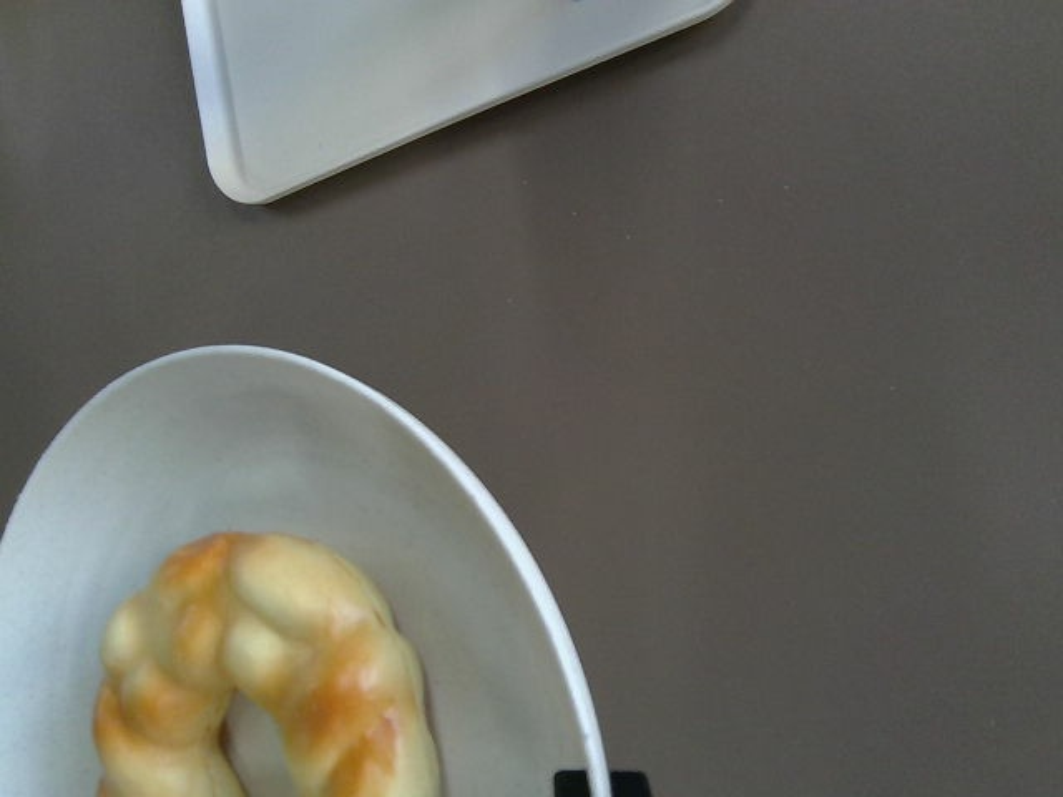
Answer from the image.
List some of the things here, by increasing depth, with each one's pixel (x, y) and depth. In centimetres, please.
1. braided bread ring: [283, 621]; 17.6 cm
2. white tray: [293, 93]; 41.3 cm

